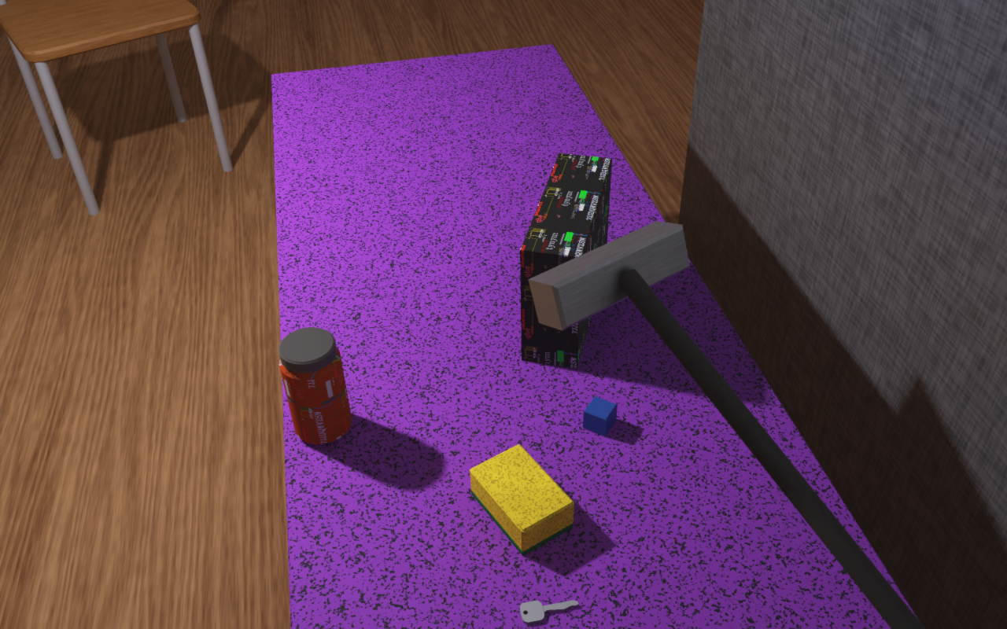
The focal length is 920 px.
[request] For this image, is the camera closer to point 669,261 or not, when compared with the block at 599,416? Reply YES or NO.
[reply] YES
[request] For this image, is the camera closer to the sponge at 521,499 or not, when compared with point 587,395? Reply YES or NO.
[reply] YES
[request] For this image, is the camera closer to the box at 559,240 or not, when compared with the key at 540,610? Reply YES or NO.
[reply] NO
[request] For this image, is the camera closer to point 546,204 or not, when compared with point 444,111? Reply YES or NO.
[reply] YES
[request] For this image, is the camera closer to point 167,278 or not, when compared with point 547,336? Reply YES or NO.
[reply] NO
